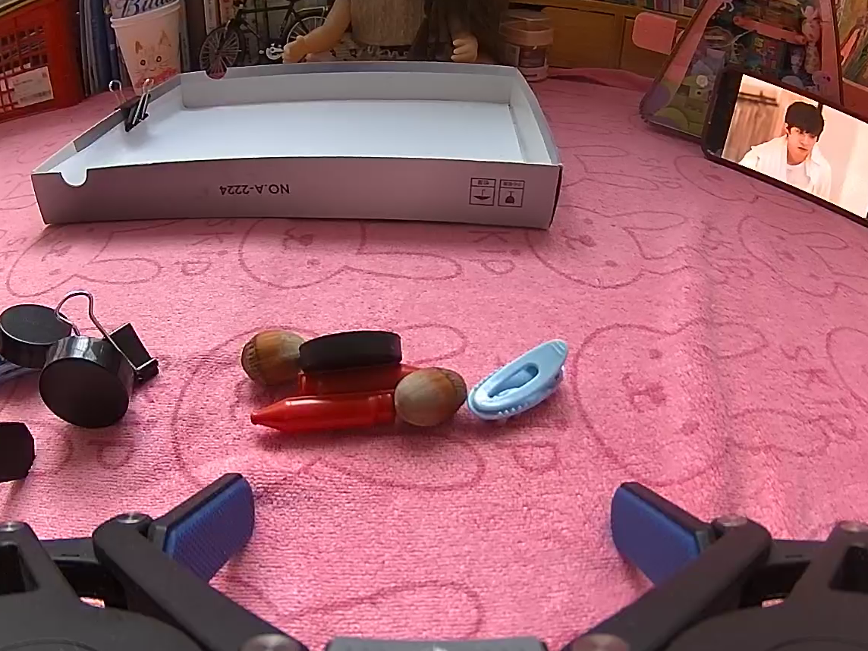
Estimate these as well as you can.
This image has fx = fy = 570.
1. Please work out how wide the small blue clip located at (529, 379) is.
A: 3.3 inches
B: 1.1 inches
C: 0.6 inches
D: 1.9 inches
C: 0.6 inches
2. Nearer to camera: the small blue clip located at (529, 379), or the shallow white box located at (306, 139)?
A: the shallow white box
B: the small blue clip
B: the small blue clip
